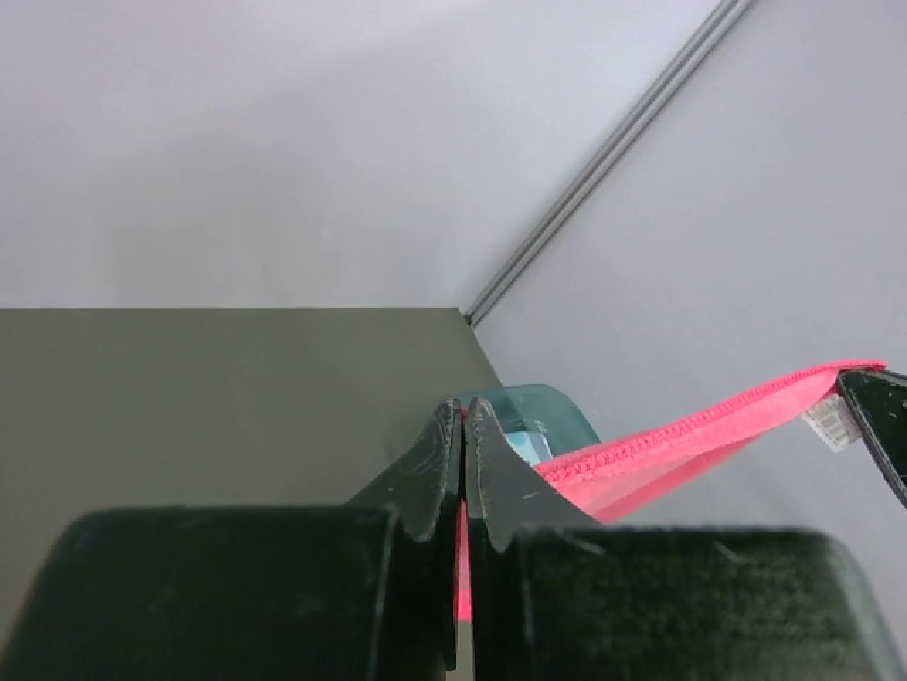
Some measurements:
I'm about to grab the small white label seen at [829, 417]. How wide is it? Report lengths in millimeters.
22 millimeters

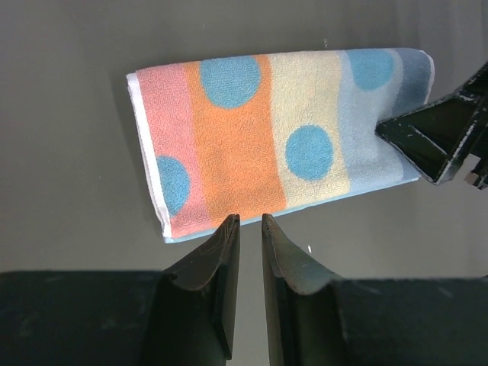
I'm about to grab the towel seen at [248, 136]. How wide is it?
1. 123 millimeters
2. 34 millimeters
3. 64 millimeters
1

